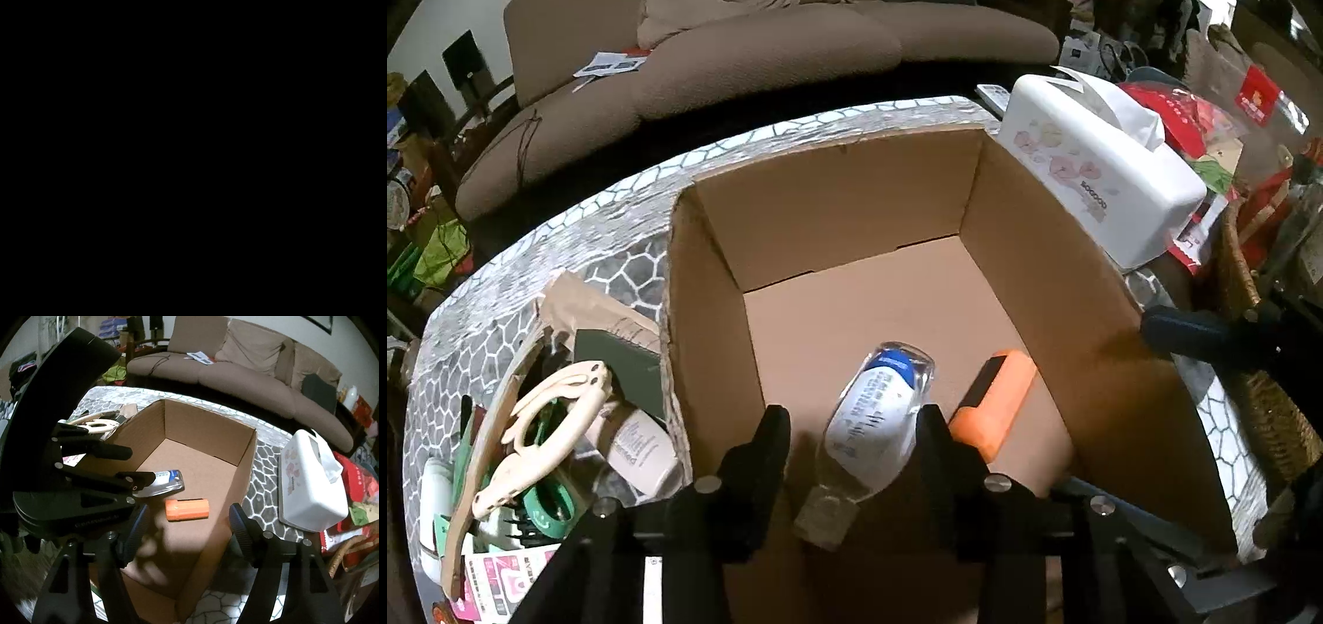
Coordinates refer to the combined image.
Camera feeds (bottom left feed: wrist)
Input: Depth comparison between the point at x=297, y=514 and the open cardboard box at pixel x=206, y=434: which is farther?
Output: the open cardboard box at pixel x=206, y=434
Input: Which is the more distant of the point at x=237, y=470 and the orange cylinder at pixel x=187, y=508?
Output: the point at x=237, y=470
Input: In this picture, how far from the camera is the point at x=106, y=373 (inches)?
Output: 40.2 inches
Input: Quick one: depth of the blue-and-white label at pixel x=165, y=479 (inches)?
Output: 8.1 inches
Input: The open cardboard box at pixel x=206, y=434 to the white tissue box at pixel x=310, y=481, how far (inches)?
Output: 7.2 inches
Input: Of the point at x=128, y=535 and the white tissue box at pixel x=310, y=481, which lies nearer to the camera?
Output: the point at x=128, y=535
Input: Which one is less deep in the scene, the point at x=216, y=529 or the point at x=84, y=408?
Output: the point at x=216, y=529
